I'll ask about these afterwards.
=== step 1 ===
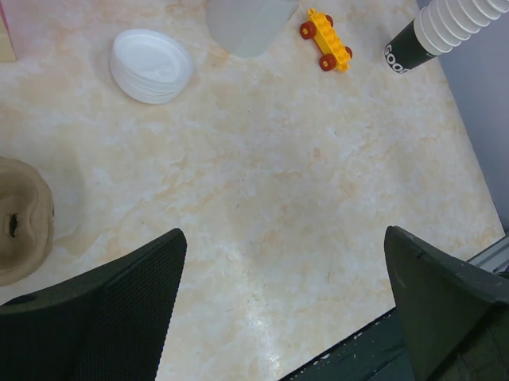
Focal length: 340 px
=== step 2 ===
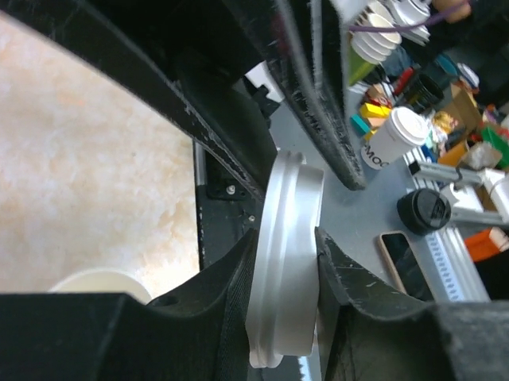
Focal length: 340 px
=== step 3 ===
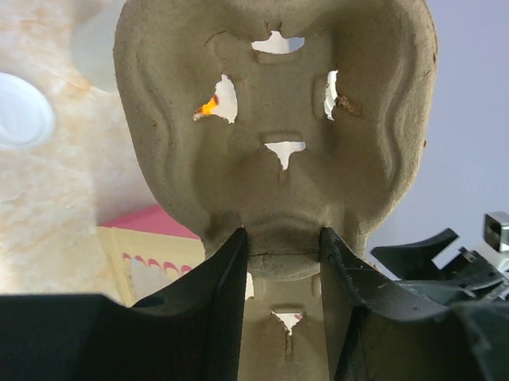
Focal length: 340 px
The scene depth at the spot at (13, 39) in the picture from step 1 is 40.6 centimeters.
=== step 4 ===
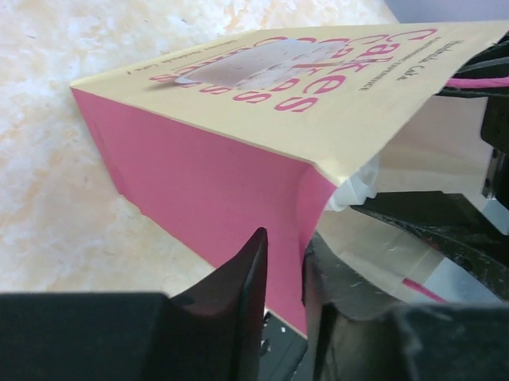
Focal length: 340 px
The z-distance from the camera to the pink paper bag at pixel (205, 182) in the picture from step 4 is 17.1 centimeters.
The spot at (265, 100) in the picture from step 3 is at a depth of 14.4 centimeters.
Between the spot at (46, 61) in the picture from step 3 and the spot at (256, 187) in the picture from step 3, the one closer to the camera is the spot at (256, 187) in the picture from step 3.
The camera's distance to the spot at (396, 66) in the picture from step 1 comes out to 64.2 centimeters.
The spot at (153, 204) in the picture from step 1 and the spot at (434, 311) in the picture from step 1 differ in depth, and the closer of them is the spot at (434, 311) in the picture from step 1.
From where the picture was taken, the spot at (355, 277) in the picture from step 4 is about 8.8 centimeters away.
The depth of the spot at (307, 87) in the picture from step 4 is 16.2 centimeters.
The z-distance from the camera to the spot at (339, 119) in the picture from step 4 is 12.3 centimeters.
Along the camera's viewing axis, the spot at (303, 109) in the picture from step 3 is 14.3 centimeters out.
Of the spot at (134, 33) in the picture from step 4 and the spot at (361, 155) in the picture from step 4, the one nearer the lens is the spot at (361, 155) in the picture from step 4.
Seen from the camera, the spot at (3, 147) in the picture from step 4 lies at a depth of 31.2 centimeters.
